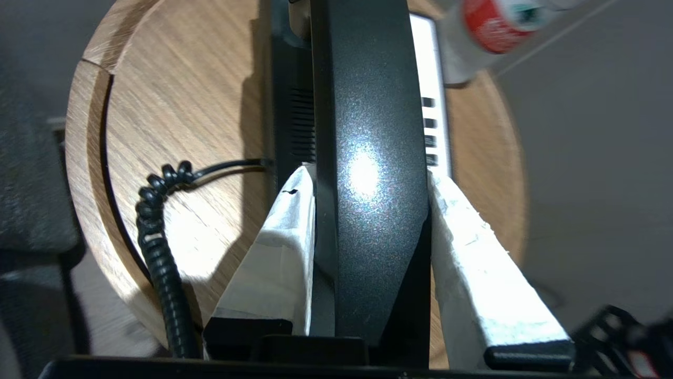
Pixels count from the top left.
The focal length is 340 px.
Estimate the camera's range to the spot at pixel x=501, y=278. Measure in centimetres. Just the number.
6.6

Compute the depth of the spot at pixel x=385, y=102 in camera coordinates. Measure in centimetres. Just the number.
9.4

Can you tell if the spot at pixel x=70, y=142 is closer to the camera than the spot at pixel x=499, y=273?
No.

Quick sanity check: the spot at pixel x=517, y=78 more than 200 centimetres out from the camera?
No.

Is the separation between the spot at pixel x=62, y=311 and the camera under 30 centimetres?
No.

